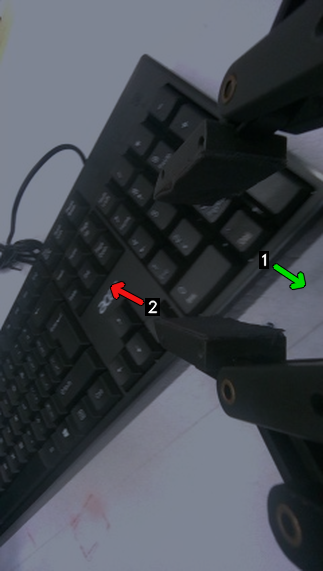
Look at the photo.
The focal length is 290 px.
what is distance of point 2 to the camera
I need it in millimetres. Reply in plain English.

Point 2 has a depth from the camera of 170 millimeters.

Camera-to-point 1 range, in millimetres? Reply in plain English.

In this image, the depth of point 1 is roughly 124 millimeters.

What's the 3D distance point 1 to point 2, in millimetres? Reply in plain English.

The estimated distance from point 2 to point 1 is 99 millimeters.

